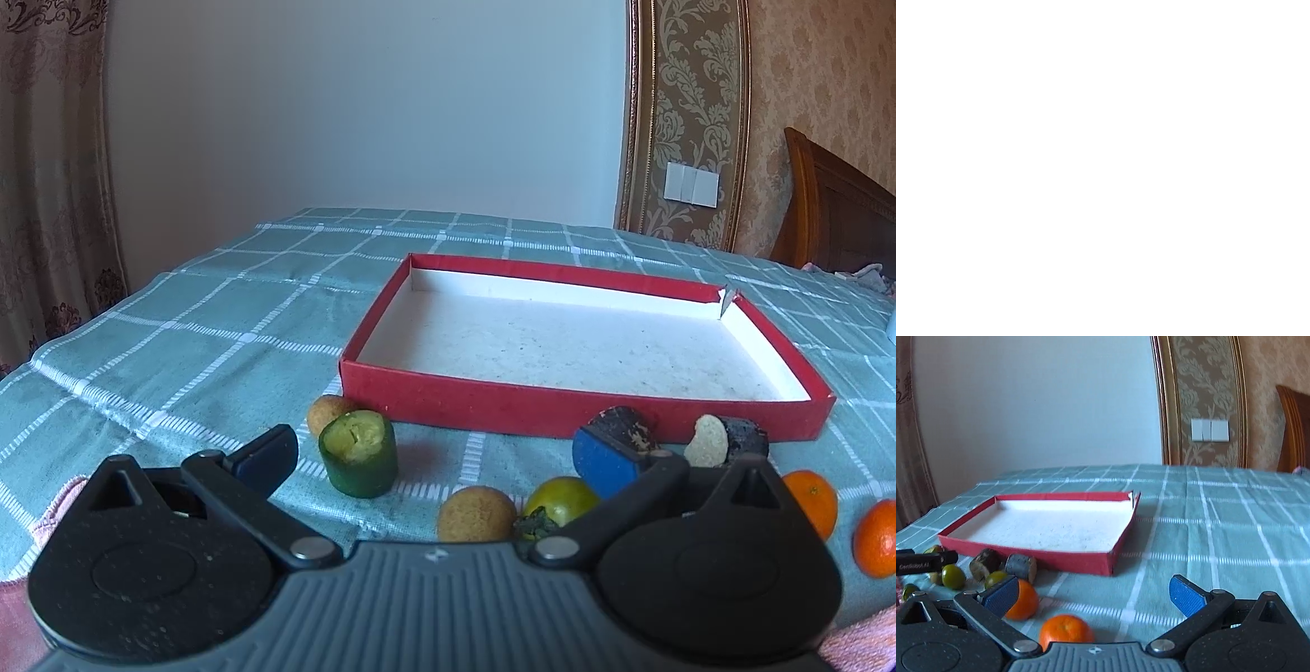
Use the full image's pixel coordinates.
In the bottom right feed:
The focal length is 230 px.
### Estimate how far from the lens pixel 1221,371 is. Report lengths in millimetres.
Somewhere near 784 millimetres.

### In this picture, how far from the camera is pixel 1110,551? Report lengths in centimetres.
25.6 centimetres from the camera.

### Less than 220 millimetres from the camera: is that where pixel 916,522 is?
no

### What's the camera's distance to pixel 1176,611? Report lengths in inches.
Maybe 8.0 inches.

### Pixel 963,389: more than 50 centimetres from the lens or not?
yes

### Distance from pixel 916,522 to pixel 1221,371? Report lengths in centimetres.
approx 123.3 centimetres

